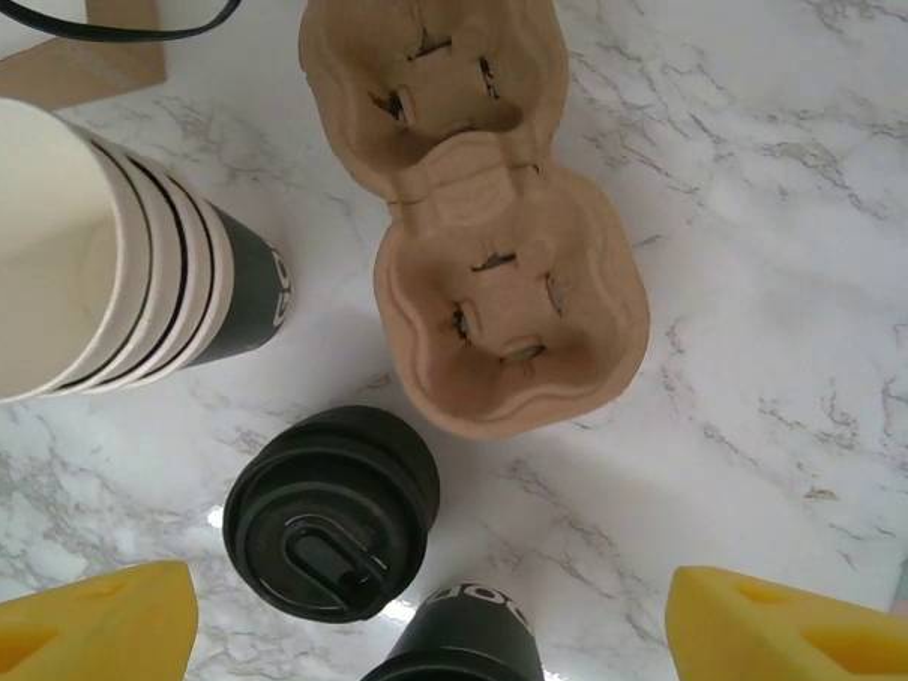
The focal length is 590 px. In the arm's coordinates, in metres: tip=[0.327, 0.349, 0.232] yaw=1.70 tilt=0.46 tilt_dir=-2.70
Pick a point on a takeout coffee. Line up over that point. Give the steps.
Takeout coffee: pixel (450, 675)
Where the gripper would land: (496, 436)
Error right in the picture: about -0.010 m
Error up in the picture: about -0.072 m
Picture right, in the arm's axes = (cos(yaw), sin(yaw)) = (cos(1.70), sin(1.70)) = (-0.129, 0.992)
Picture up, in the arm's axes = (-sin(yaw), cos(yaw)) = (-0.992, -0.129)
Move = error right * picture right + error up * picture up = -0.010 * (-0.129, 0.992) + (-0.072) * (-0.992, -0.129) = (0.073, -0.001) m
Target = tip + move = (0.327, 0.349) + (0.073, -0.001) = (0.400, 0.348) m
Distance to move = sqrt(0.073^2 + (-0.001)^2) = 0.073 m
Lined up already (within 0.02 m)? 0.073 >= 0.02, so no
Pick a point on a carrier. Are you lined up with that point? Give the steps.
Carrier: pixel (473, 225)
Where the gripper would land: (496, 436)
Error right in the picture: about -0.007 m
Error up in the picture: about 0.098 m
Picture right, in the arm's axes = (cos(yaw), sin(yaw)) = (cos(1.70), sin(1.70)) = (-0.129, 0.992)
Picture up, in the arm's axes = (-sin(yaw), cos(yaw)) = (-0.992, -0.129)
Move = error right * picture right + error up * picture up = -0.007 * (-0.129, 0.992) + 0.098 * (-0.992, -0.129) = (-0.096, -0.020) m
Target = tip + move = (0.327, 0.349) + (-0.096, -0.020) = (0.231, 0.329) m
Distance to move = sqrt((-0.096)^2 + (-0.020)^2) = 0.098 m
Lined up (within 0.02 m)? 0.098 >= 0.02, so no
